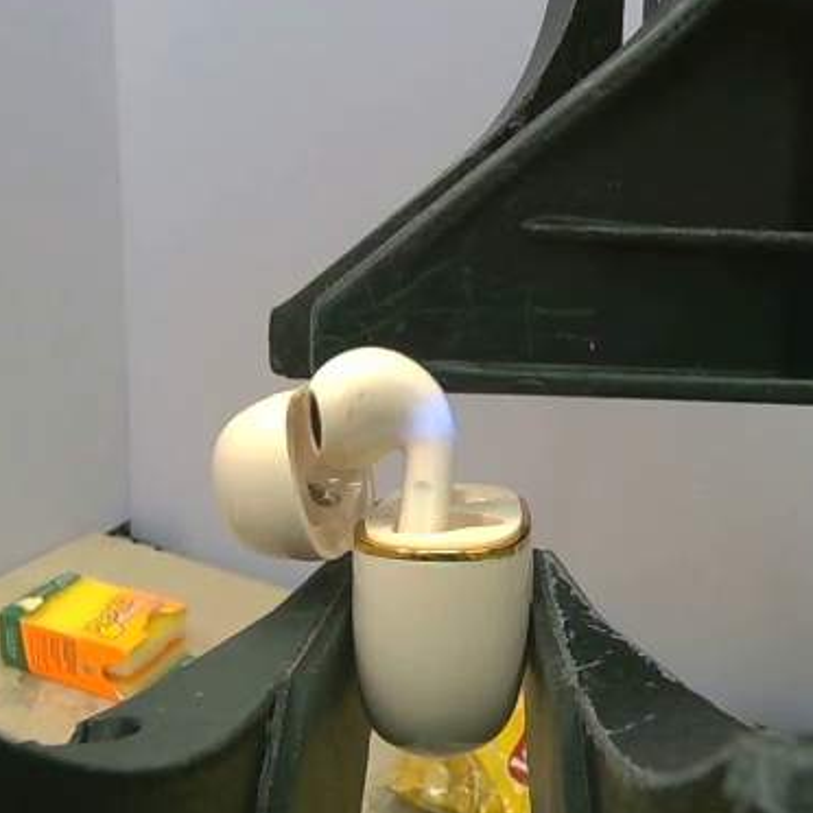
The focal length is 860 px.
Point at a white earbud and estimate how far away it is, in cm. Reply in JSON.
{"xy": [442, 549], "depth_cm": 10.0}
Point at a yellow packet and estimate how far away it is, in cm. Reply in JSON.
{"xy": [475, 790], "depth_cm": 54.8}
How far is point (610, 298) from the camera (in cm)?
12.7
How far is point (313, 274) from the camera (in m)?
0.759
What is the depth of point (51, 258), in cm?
74.5
